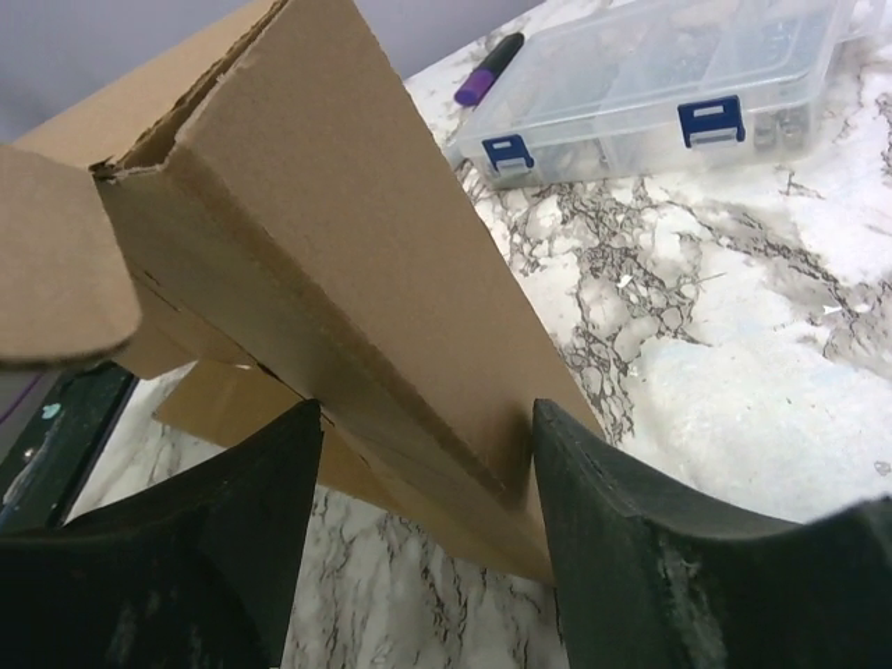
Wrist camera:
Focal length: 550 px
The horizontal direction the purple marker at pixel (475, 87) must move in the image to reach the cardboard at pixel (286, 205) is left.
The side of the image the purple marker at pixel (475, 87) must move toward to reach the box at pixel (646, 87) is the right.
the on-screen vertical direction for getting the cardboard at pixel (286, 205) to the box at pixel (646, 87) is up
